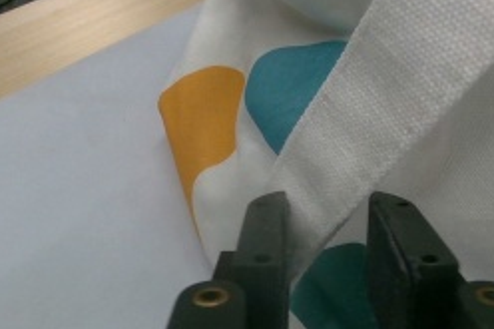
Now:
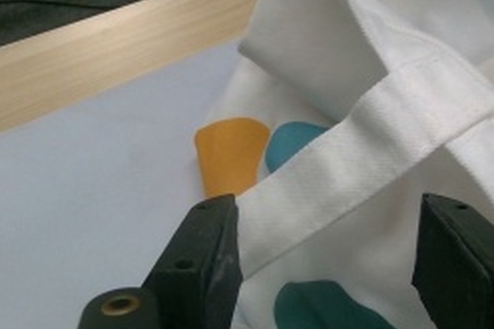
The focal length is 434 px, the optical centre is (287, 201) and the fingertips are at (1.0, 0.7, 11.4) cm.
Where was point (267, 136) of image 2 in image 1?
[243, 80]
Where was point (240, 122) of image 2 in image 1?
[208, 73]
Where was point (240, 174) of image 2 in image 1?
[214, 133]
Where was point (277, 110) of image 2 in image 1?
[252, 47]
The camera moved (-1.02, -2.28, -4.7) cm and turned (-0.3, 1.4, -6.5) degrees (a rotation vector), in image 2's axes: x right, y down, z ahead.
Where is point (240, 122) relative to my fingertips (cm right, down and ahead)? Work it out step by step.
Match in image 1: (208, 73)
Lens distortion: small
Corrected for the turn = (208, 73) rotated by (0.3, -1.4, 6.5) degrees = (212, 61)
Shift in y = 61 - 122 = -61 px
Pixels from centre = 61 - 201 = -140 px
Depth = (focal length · move down - pixels from centre · move ahead) / shift = (434 · (-2.28) - (-140) · (-4.7)) / (-61) = (-989.52 - 658) / (-61) = -1647.52 / (-61) = 27.0 cm
Right of the camera = (x - centre x) · depth / focal length = (240 - 287) · 27.0 / 434 = -2.9 cm
Down from the camera = (y - centre y) · depth / focal length = (122 - 201) · 27.0 / 434 = -4.9 cm
From the fingertips = (right, down, depth) - fingertips = (-2.9, -4.9, 27.0) - (1.0, 0.7, 11.4) = (-3.9, -5.6, 15.6) cm
Would closing now pinch that exact spot? no
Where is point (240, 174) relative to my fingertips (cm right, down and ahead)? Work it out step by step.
Match in image 1: (214, 133)
Lens distortion: small
Corrected for the turn = (214, 133) rotated by (0.3, -1.4, 6.5) degrees = (211, 122)
Shift in y = 122 - 174 = -52 px
Pixels from centre = 122 - 201 = -79 px
Depth = (focal length · move down - pixels from centre · move ahead) / shift = (434 · (-2.28) - (-79) · (-4.7)) / (-52) = (-989.52 - 371.3) / (-52) = -1360.82 / (-52) = 26.2 cm
Right of the camera = (x - centre x) · depth / focal length = (240 - 287) · 26.2 / 434 = -2.8 cm
Down from the camera = (y - centre y) · depth / focal length = (174 - 201) · 26.2 / 434 = -1.6 cm
From the fingertips = (right, down, depth) - fingertips = (-2.8, -1.6, 26.2) - (1.0, 0.7, 11.4) = (-3.8, -2.3, 14.8) cm
Would closing now pinch that exact spot? no
